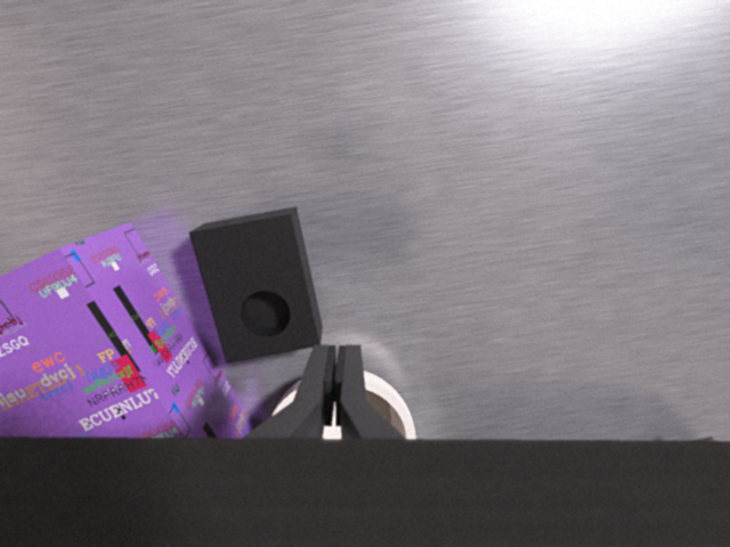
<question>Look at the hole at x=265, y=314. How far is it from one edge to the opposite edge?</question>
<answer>Around 2 cm</answer>
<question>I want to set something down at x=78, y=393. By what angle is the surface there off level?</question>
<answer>Around 0 degrees</answer>
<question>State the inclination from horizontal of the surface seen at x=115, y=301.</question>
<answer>Around 90 degrees</answer>
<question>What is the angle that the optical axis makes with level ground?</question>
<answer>Around 74 degrees</answer>
